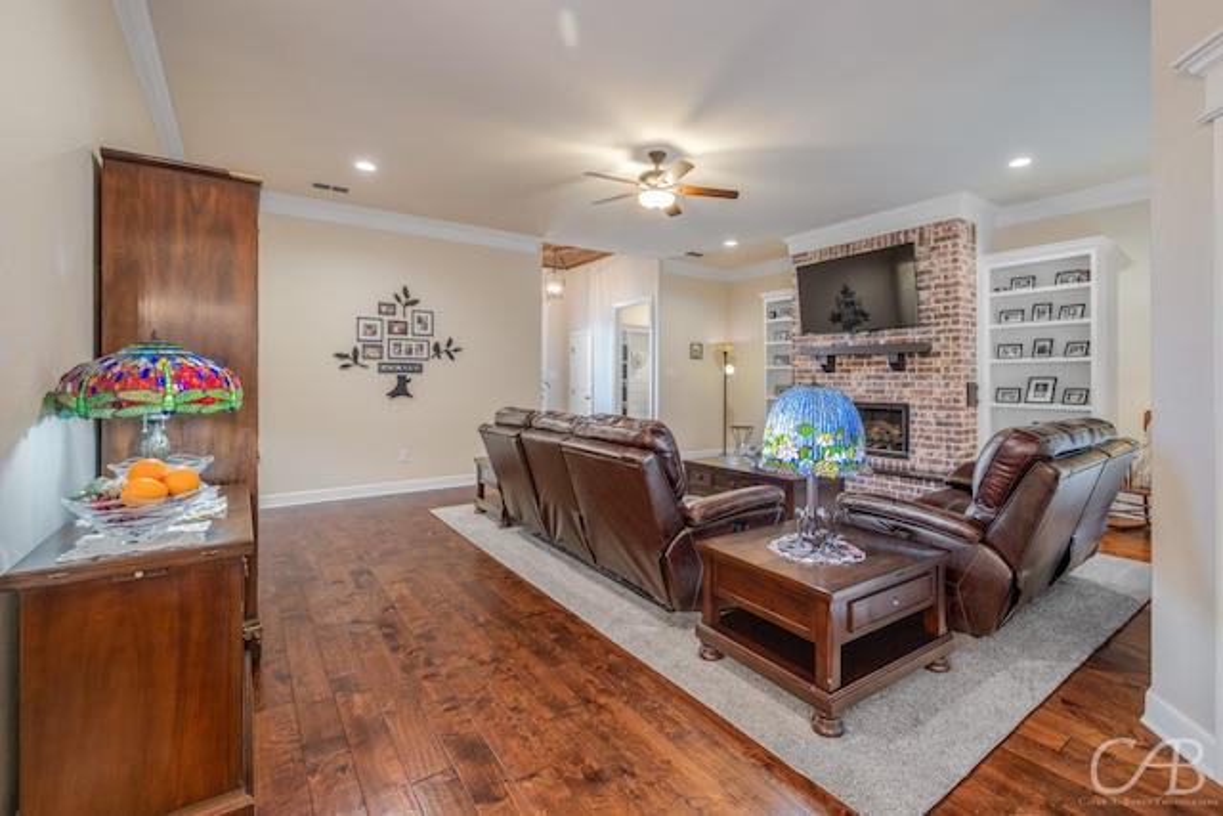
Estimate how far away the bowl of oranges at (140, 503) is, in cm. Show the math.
Edge pixels: (76, 519), (211, 460)
Physical size ≈ 38.9 cm
Size in pixels = √((211 − 76)² + (519 − 460)²) = 147 px
Focal length ≈ 540 px
Depth = focal length × physical size ÷ size in pixels = 540 × 38.9 ÷ 147 = 142.9 cm
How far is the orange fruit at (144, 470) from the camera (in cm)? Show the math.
Edge pixels: (127, 469), (168, 470)
Physical size ≈ 11.8 cm
Size in pixels = √((168 − 127)² + (470 − 469)²) = 41 px
Depth = focal length × physical size ÷ size in pixels = 540 × 11.8 ÷ 41 = 155.4 cm
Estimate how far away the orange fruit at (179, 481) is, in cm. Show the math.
Edge pixels: (162, 481), (201, 481)
Physical size ≈ 11.1 cm
Size in pixels = 201 − 162 = 39 px
Depth = focal length × physical size ÷ size in pixels = 540 × 11.1 ÷ 39 = 153.7 cm
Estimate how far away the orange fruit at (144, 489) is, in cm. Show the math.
Edge pixels: (119, 496), (167, 487)
Physical size ≈ 13.0 cm
Size in pixels = √((167 − 119)² + (496 − 487)²) = 49 px
Depth = focal length × physical size ÷ size in pixels = 540 × 13.0 ÷ 49 = 143.3 cm
